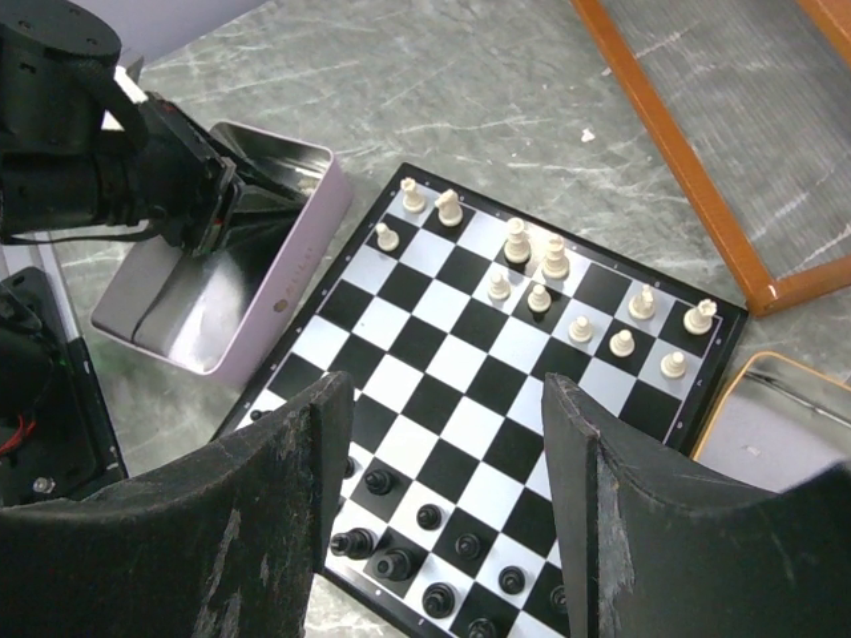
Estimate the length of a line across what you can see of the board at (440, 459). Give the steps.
Physical span ≈ 28.3 cm
Edge pixels: (351, 594), (587, 240)
Apparent span = √((587 - 351)² + (594 - 240)²) = 425 px
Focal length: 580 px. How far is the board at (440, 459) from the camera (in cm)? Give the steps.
Distance from the camera = focal length · physical span / apparent span = 580 · 28.3 / 425 = 38.6 cm
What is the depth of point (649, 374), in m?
0.378
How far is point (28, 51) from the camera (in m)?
0.259
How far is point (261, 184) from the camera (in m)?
0.435
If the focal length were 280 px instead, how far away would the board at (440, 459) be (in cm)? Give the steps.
Distance from the camera = focal length · physical span / apparent span = 280 · 28.3 / 425 = 18.6 cm
